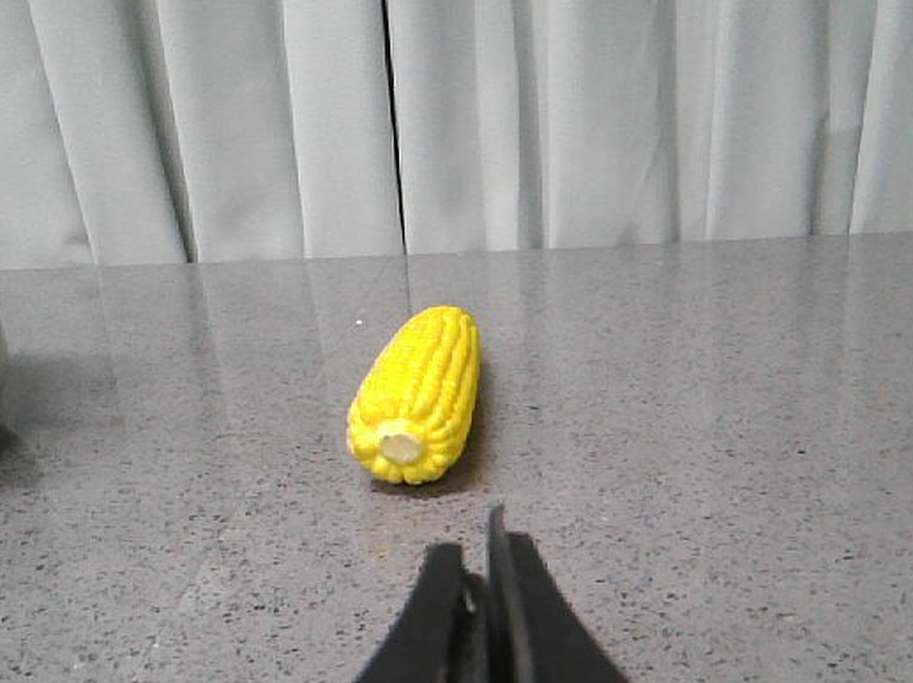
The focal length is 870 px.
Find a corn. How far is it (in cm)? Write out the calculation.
Pixel: (414, 403)
Opposite edges: (362, 382), (473, 404)
Span in the image = √((473 − 362)² + (404 − 382)²) = 113 px
True span ≈ 4.9 cm
Distance = focal length × true span / span in the image = 870 × 4.9 / 113 = 37.7 cm
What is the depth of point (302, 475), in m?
0.39
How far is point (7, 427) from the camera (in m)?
0.46
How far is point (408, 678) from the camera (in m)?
0.08
